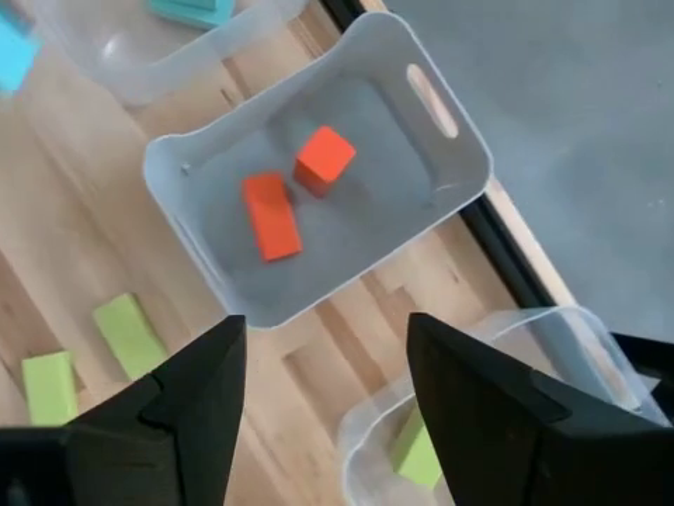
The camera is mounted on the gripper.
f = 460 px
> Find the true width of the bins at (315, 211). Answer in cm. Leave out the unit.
20.6
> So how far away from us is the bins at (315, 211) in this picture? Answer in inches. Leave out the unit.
14.6
